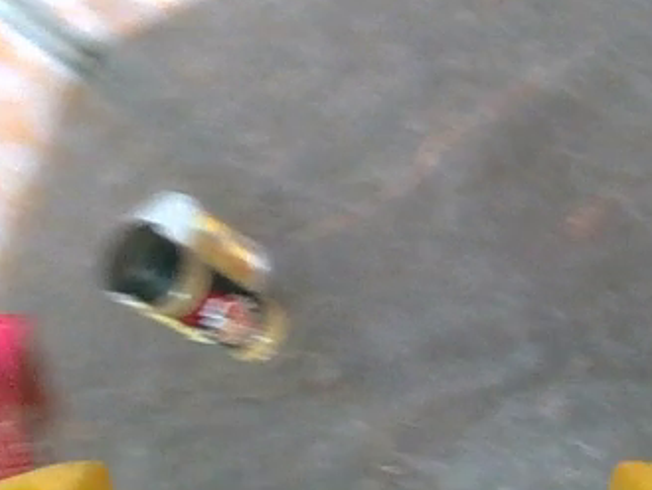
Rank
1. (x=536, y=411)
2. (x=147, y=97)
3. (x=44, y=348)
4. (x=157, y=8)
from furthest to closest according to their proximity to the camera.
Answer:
1. (x=157, y=8)
2. (x=147, y=97)
3. (x=44, y=348)
4. (x=536, y=411)

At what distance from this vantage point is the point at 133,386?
1.712ft

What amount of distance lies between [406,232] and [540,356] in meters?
0.117

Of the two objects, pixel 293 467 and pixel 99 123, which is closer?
pixel 293 467

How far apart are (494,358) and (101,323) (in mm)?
332

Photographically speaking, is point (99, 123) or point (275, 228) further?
point (99, 123)

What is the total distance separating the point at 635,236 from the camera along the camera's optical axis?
0.344 meters

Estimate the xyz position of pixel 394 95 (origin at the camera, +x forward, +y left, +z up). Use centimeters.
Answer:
(49.5, -4.4, 9.7)

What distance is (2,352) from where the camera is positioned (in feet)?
0.577

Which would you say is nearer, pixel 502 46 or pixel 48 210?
pixel 502 46

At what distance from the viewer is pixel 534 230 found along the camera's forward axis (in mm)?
379

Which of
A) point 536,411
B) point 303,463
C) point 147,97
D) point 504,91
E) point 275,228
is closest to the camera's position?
point 536,411

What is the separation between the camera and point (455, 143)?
1.447ft

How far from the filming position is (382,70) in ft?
1.696

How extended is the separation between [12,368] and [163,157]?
0.484m

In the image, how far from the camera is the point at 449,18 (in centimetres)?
49.8

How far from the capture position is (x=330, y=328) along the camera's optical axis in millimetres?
435

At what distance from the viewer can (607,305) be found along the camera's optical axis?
337mm

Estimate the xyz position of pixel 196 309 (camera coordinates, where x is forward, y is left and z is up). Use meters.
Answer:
(0.419, 0.069, -0.034)

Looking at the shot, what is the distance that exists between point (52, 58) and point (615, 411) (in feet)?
2.524

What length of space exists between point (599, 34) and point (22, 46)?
67.2 centimetres

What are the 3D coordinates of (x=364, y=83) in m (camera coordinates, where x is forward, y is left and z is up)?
(0.522, -0.027, 0.110)

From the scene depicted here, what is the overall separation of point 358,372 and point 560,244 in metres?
0.123
